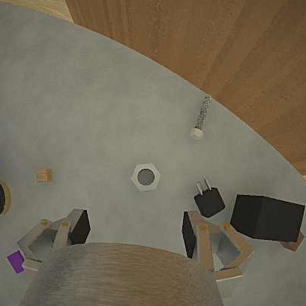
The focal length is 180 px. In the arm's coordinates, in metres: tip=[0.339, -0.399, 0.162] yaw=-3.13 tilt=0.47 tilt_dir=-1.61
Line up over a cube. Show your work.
Cube: pixel (17, 261)
Where the gripper would land: (139, 204)
Error right in the picture ≈ -0.176 m
Error up in the picture ≈ -0.095 m
Picture right, in the arm's axes = (cos(yaw), sin(yaw)) = (cos(-3.13), sin(-3.13)) = (-1.000, -0.012)
Picture up, in the arm's axes = (-sin(yaw), cos(yaw)) = (0.012, -1.000)
Move = error right · picture right + error up · picture up = -0.176 · (-1.000, -0.012) + (-0.095) · (0.012, -1.000) = (0.175, 0.097) m
New position = tip + move = (0.339, -0.399) + (0.175, 0.097) = (0.514, -0.302) m
Length of the move = √(0.175² + 0.097²) = 0.200 m
Lined up before the move (within 0.02 m)? 0.200 ≥ 0.02, so no
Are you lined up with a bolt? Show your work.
Bolt: pixel (196, 131)
Where the gripper would land: (139, 204)
Error right in the picture ≈ 0.075 m
Error up in the picture ≈ 0.093 m
Picture right, in the arm's axes = (cos(yaw), sin(yaw)) = (cos(-3.13), sin(-3.13)) = (-1.000, -0.012)
Picture up, in the arm's axes = (-sin(yaw), cos(yaw)) = (0.012, -1.000)
Move = error right · picture right + error up · picture up = 0.075 · (-1.000, -0.012) + 0.093 · (0.012, -1.000) = (-0.074, -0.094) m
New position = tip + move = (0.339, -0.399) + (-0.074, -0.094) = (0.265, -0.493) m
Length of the move = √((-0.074)² + (-0.094)²) = 0.120 m
Lined up (within 0.02 m)? 0.120 ≥ 0.02, so no
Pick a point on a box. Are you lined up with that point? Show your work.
Box: pixel (267, 218)
Where the gripper would land: (139, 204)
Error right in the picture ≈ 0.143 m
Error up in the picture ≈ -0.019 m
Picture right, in the arm's axes = (cos(yaw), sin(yaw)) = (cos(-3.13), sin(-3.13)) = (-1.000, -0.012)
Picture up, in the arm's axes = (-sin(yaw), cos(yaw)) = (0.012, -1.000)
Move = error right · picture right + error up · picture up = 0.143 · (-1.000, -0.012) + (-0.019) · (0.012, -1.000) = (-0.143, 0.017) m
New position = tip + move = (0.339, -0.399) + (-0.143, 0.017) = (0.196, -0.382) m
Length of the move = √((-0.143)² + 0.017²) = 0.144 m
Lined up (within 0.02 m)? 0.144 ≥ 0.02, so no
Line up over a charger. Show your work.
Charger: pixel (208, 200)
Where the gripper would land: (139, 204)
Error right in the picture ≈ 0.083 m
Error up in the picture ≈ 0.005 m
Picture right, in the arm's axes = (cos(yaw), sin(yaw)) = (cos(-3.13), sin(-3.13)) = (-1.000, -0.012)
Picture up, in the arm's axes = (-sin(yaw), cos(yaw)) = (0.012, -1.000)
Move = error right · picture right + error up · picture up = 0.083 · (-1.000, -0.012) + 0.005 · (0.012, -1.000) = (-0.083, -0.006) m
New position = tip + move = (0.339, -0.399) + (-0.083, -0.006) = (0.256, -0.405) m
Length of the move = √((-0.083)² + (-0.006)²) = 0.083 m
Lined up before the move (within 0.02 m)? 0.083 ≥ 0.02, so no
